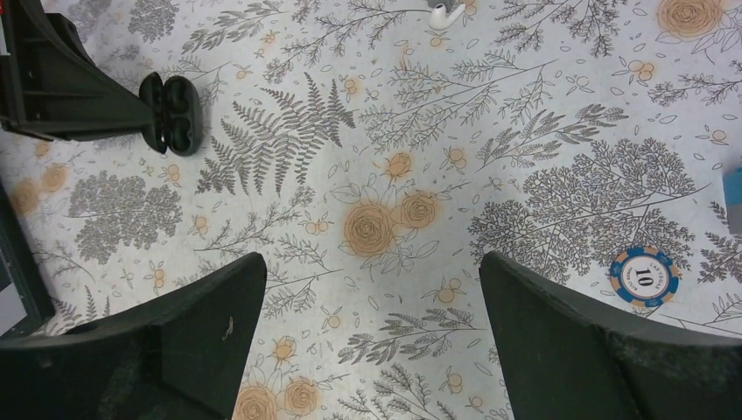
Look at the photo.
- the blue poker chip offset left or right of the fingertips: right by 183 millimeters
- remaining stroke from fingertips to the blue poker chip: 48 millimeters
